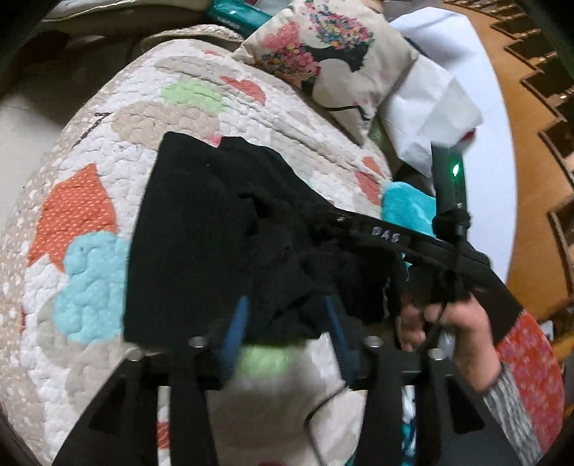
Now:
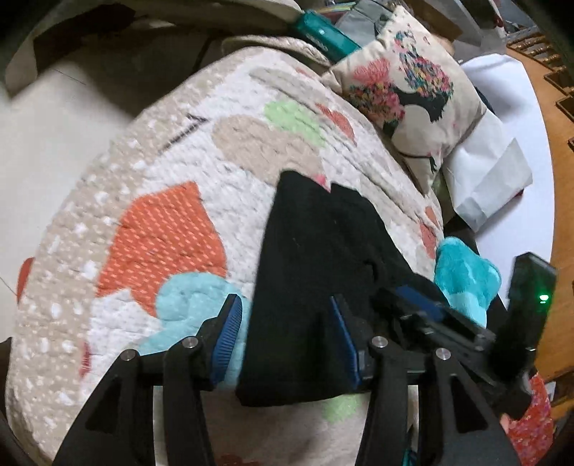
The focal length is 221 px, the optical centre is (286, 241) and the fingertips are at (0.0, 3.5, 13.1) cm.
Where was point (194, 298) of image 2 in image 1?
[91, 252]
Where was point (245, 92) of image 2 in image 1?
[146, 82]
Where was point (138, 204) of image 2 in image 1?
[55, 190]
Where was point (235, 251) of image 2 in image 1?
[124, 210]
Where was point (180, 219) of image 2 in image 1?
[83, 193]
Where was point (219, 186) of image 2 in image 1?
[113, 162]
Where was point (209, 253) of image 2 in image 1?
[103, 215]
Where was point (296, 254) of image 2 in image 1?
[175, 202]
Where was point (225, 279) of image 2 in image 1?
[116, 234]
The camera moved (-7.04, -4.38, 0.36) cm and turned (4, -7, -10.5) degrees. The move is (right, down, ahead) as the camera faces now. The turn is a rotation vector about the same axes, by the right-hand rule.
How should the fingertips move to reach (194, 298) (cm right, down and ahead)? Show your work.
Match in image 1: (91, 252)
Lens distortion: too large to triangulate
Depth by eye ≈ 12.9 cm
Right of the camera ≈ -5.9 cm
Down from the camera ≈ 3.6 cm
From the fingertips = (right, down, depth) - fingertips = (-5.9, 3.6, 12.9) - (0.0, 3.5, 13.1) = (-5.9, 0.1, -0.2) cm
Between the fingers? no
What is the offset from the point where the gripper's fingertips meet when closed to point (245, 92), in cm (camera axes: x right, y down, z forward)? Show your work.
Match in image 1: (146, 82)
Lens distortion: too large to triangulate
Depth by eye ≈ 22.1 cm
Right of the camera ≈ -5.0 cm
Down from the camera ≈ -18.1 cm
From the fingertips = (right, down, depth) - fingertips = (-5.0, -18.1, 22.1) - (0.0, 3.5, 13.1) = (-5.0, -21.6, 9.0) cm
Between the fingers? no
